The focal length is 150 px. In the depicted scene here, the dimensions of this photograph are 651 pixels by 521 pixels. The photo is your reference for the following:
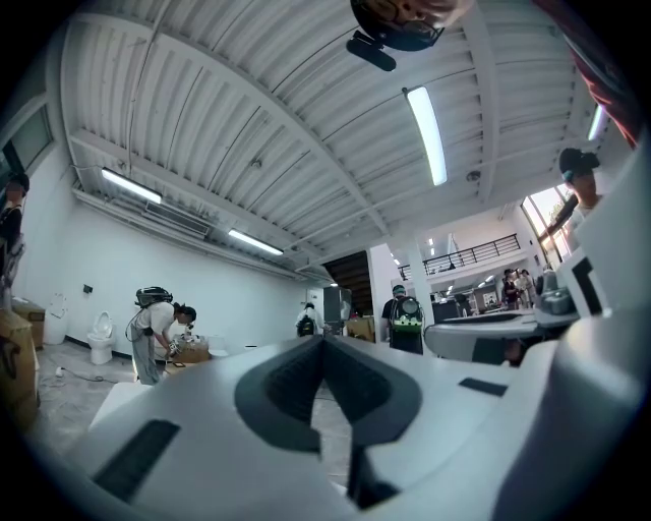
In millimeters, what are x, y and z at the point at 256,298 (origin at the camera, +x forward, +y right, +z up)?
(3561, -1688, -1034)

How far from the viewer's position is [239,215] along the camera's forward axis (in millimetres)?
2213

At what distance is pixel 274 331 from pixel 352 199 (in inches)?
142.62

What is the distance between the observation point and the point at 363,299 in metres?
3.989

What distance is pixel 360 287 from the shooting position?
4.071m

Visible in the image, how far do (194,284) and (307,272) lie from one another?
113.01 inches

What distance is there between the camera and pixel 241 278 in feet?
11.104

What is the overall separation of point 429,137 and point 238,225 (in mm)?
3152

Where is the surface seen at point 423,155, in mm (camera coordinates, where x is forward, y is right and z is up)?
(1449, 1204, 1242)

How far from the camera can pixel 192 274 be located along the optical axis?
251.9cm

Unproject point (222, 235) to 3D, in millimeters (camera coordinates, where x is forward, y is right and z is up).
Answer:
(2965, -2238, 480)

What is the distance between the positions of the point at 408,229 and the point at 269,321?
3.818 m

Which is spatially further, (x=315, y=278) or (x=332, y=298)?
(x=315, y=278)

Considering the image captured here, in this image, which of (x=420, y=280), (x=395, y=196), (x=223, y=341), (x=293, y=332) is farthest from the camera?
(x=293, y=332)

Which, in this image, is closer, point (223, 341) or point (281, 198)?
point (281, 198)

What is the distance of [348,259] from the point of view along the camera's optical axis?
3709 mm

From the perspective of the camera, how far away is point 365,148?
4.806 feet

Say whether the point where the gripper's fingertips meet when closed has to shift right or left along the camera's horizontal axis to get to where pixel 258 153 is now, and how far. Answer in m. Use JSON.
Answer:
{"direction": "left", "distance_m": 0.764}

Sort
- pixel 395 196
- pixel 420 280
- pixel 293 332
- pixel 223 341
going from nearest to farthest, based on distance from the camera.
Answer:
pixel 395 196 → pixel 420 280 → pixel 223 341 → pixel 293 332

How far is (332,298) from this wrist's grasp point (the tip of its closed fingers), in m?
3.473

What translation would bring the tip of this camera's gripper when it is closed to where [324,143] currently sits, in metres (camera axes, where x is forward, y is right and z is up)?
(1.327, -0.001, 1.292)

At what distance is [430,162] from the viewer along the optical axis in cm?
123.6

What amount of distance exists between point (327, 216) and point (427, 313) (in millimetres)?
2265

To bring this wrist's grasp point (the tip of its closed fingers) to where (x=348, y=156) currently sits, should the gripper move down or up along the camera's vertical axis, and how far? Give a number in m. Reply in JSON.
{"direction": "up", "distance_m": 1.234}

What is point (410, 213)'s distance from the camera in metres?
2.473

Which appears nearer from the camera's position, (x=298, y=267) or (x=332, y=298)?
(x=332, y=298)

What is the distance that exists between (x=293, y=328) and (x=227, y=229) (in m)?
3.195
